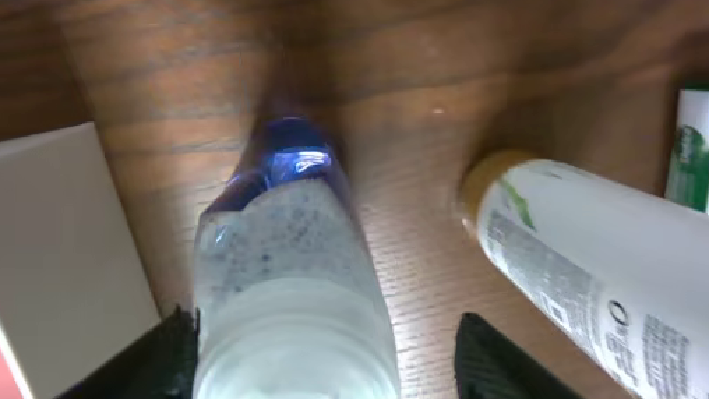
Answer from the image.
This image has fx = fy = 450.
camera-to-spot at (211, 74) distance - 18.3 cm
the spot at (244, 27) vs the spot at (514, 318) closest - the spot at (244, 27)
depth of the spot at (237, 155) - 19.4 cm
nearer of the spot at (593, 24) and the spot at (76, 211) - the spot at (76, 211)
3D dist the spot at (514, 318) to the spot at (237, 155) - 15.9 cm
the spot at (480, 38) z-depth - 19.2 cm
dist the spot at (244, 27) to the spot at (76, 211) - 9.6 cm
estimated 3D distance, the spot at (593, 24) to the spot at (480, 38) - 4.9 cm
